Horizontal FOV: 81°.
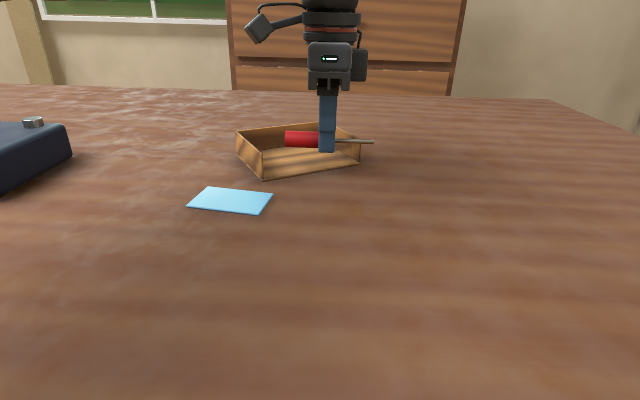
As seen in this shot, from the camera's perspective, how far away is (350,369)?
0.233m

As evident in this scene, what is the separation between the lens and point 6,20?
2.610 m

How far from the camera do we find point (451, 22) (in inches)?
61.47

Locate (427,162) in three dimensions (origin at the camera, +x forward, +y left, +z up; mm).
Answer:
(562, -160, 56)

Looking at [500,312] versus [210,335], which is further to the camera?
[500,312]

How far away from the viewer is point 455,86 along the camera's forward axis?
2.729m

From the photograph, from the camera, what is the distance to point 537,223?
0.404m

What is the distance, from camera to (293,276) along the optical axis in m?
0.313

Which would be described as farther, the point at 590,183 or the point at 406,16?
the point at 406,16

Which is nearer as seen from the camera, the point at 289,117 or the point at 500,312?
the point at 500,312

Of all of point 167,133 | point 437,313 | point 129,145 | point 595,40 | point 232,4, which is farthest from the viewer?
point 595,40

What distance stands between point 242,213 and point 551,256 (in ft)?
0.999

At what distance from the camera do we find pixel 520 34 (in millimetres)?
2567

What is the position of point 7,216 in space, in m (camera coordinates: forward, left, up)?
(0.390, 0.323, -0.017)

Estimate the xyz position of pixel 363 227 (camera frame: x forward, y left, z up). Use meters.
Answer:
(0.387, -0.045, -0.028)

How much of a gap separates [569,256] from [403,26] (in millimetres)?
1453

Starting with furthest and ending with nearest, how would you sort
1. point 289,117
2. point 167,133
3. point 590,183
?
point 289,117
point 167,133
point 590,183

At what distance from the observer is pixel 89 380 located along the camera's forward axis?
0.727 feet

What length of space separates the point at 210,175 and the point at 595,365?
1.425 feet

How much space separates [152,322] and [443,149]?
0.506 m

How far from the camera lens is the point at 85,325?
0.260 metres

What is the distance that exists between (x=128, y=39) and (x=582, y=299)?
3060 mm

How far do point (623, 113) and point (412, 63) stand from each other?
7.059 feet
